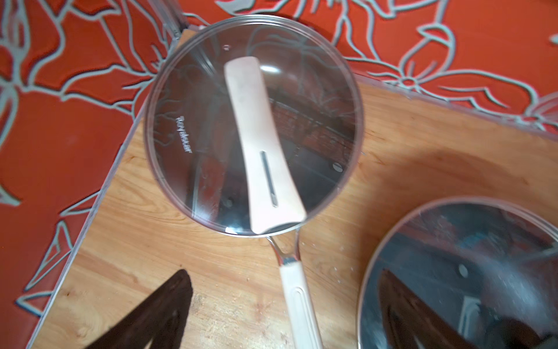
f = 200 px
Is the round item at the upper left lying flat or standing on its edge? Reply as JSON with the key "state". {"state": "lying flat"}
Calculate the tool-frame translation, excluding approach, that aligns the gripper with the cream handle seen at (259, 142). Reply in plain English. Just 0.9 inches left and 0.7 inches up.
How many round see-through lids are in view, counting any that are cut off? Two lids
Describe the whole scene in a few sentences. Two round, see-through lids with metal rims lie on a wooden surface, and one has a long pale handle across it. Red material with a pale floral line pattern runs along the top and left. Dark gripper fingers show at the bottom edge.
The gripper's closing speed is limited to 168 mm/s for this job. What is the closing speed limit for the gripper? The gripper's closing speed is limited to 168 mm/s.
How deep is the cream handle seen at (259, 142) relative to the fingertips, in the gripper's pointing direction? Reply in plain English. 5.4 inches in the pointing direction.
